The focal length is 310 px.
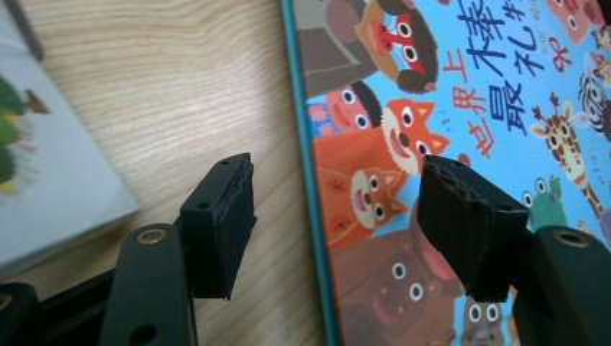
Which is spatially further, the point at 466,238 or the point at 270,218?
the point at 270,218

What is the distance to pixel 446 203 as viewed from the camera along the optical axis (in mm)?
79

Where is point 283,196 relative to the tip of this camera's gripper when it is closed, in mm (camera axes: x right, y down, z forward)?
(-18, 1, 1)

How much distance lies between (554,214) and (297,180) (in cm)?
13.0

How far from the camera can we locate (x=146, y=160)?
0.097 meters

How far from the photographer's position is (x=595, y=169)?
17.9cm

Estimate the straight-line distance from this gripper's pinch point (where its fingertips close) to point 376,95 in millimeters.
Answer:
40

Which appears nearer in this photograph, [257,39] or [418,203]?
[418,203]

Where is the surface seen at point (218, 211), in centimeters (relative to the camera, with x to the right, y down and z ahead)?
(-1.8, 0.8, 6.5)

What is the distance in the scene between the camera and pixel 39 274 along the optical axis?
0.265ft

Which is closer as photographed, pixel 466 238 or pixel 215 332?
pixel 466 238

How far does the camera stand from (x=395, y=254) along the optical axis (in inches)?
4.02

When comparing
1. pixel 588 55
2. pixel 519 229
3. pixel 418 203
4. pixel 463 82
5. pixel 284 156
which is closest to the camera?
pixel 519 229

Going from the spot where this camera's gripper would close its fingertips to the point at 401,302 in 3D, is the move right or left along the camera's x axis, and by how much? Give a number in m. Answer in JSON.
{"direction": "right", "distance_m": 0.018}

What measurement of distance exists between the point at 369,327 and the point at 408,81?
9.2 centimetres

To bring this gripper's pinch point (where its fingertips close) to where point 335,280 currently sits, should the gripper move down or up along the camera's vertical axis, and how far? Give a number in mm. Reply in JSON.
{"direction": "down", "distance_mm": 24}

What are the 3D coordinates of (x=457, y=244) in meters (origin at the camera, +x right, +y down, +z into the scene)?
(0.037, 0.017, 0.075)

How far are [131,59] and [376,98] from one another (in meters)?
0.085

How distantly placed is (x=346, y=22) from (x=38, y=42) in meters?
0.097

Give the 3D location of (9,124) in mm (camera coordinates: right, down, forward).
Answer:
(-59, -10, 62)

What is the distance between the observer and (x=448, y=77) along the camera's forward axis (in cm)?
13.7

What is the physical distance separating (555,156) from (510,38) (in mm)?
68

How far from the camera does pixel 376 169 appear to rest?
0.110m

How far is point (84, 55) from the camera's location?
0.313ft

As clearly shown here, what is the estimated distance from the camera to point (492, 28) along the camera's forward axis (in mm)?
161

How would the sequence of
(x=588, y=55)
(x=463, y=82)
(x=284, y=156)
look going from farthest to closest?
(x=588, y=55) → (x=463, y=82) → (x=284, y=156)
